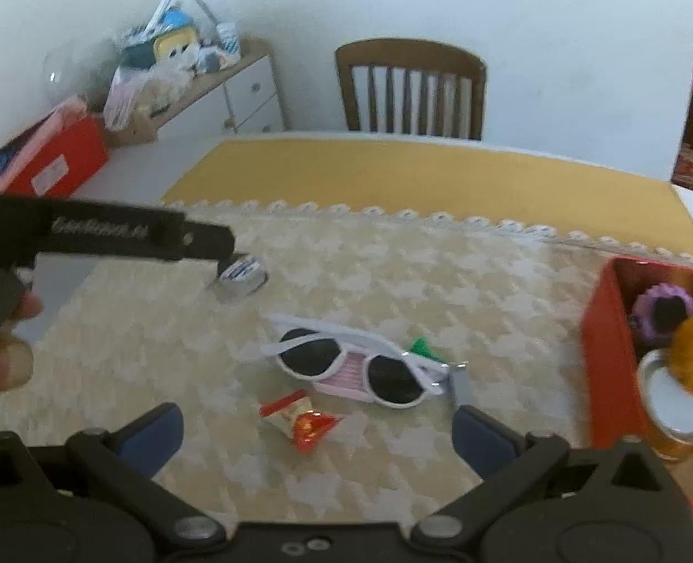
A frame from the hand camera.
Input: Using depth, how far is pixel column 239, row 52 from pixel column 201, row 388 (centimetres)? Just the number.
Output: 107.5
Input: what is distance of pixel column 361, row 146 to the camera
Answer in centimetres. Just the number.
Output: 53.3
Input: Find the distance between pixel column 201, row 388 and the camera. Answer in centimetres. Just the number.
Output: 28.3
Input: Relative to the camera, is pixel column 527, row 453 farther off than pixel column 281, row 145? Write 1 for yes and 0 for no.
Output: 0
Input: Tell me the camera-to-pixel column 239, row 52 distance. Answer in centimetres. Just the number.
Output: 103.7
